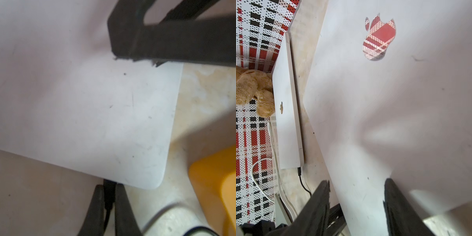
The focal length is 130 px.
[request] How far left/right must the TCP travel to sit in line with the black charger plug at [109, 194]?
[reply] Right 0.001 meters
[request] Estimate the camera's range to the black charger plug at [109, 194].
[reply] About 0.092 meters
